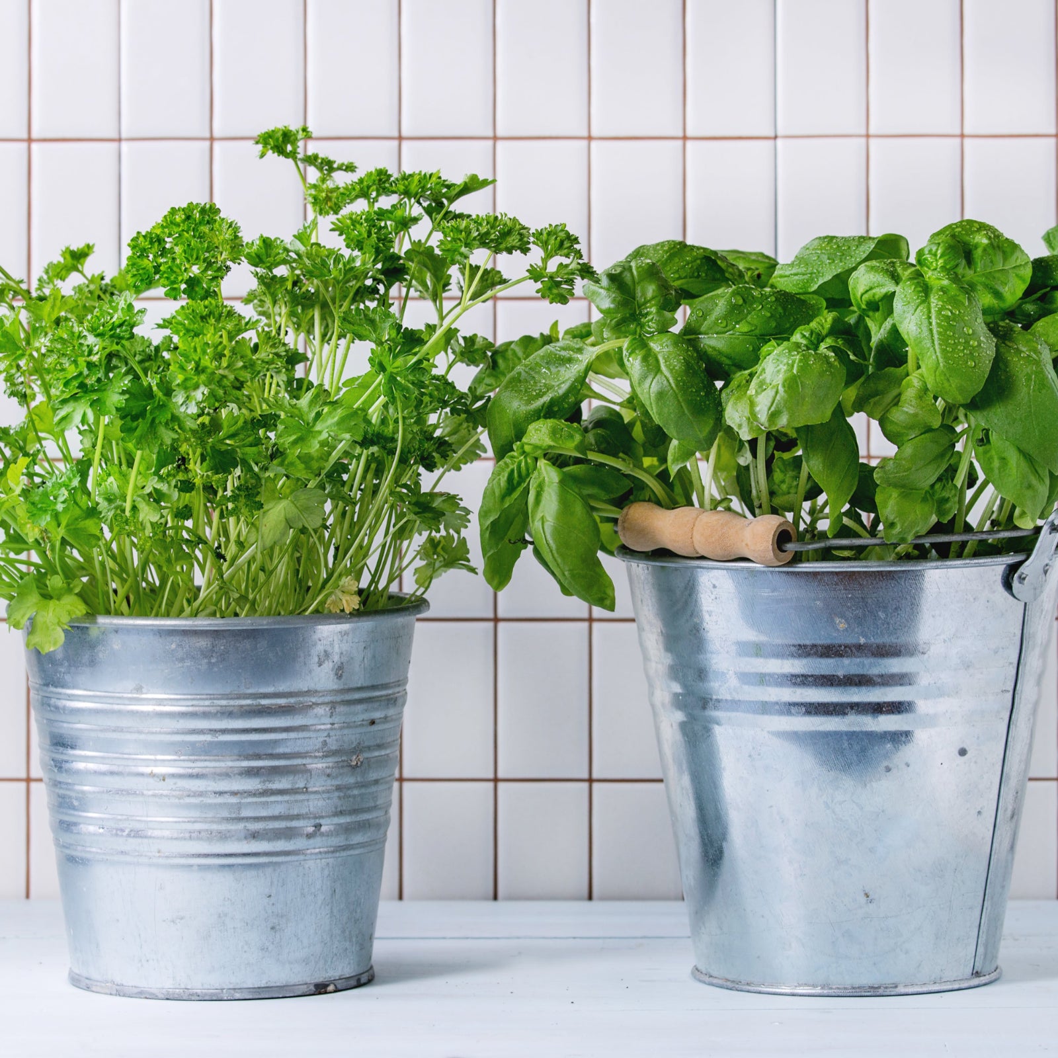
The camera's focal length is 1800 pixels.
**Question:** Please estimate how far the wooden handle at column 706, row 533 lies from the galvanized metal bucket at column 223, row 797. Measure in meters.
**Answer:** 0.202 meters.

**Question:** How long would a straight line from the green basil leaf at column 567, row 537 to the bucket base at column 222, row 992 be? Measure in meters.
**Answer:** 0.213 meters.

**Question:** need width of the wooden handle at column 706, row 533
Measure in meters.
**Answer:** 0.016 meters.

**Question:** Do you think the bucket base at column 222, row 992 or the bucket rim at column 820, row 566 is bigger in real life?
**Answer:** The bucket rim.

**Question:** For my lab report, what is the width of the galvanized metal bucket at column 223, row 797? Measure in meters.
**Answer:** 0.144 meters.

